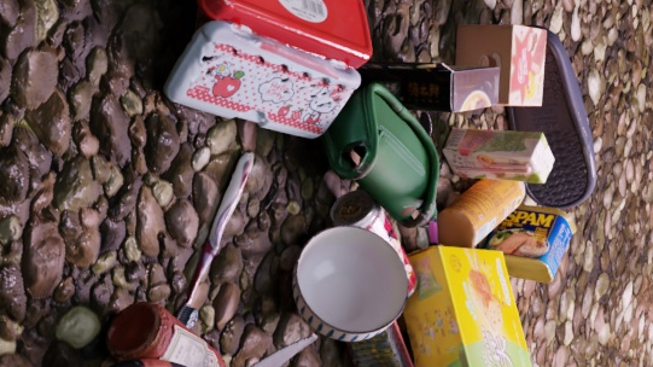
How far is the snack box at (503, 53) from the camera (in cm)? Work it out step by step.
Endpoints: (454, 65), (544, 65)
Real size ≈ 10.9 cm
Size in pixels = 544 − 454 = 90 px
Focal length ≈ 1110 px
Depth = focal length × real size ÷ size in pixels = 1110 × 10.9 ÷ 90 = 134.4 cm
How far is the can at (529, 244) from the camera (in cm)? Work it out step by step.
Endpoints: (545, 207), (512, 276)
Real size ≈ 10.1 cm
Size in pixels = √((545 − 512)² + (276 − 207)²) = 76 px
Depth = focal length × real size ÷ size in pixels = 1110 × 10.1 ÷ 76 = 147.5 cm
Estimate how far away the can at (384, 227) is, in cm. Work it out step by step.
Endpoints: (334, 203), (416, 281)
Real size ≈ 12.1 cm
Size in pixels = √((416 − 334)² + (281 − 203)²) = 113 px
Depth = focal length × real size ÷ size in pixels = 1110 × 12.1 ÷ 113 = 118.9 cm
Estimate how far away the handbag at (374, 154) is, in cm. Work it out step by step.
Endpoints: (327, 129), (436, 214)
Real size ≈ 13.8 cm
Size in pixels = √((436 − 327)² + (214 − 129)²) = 138 px
Depth = focal length × real size ÷ size in pixels = 1110 × 13.8 ÷ 138 = 111.0 cm
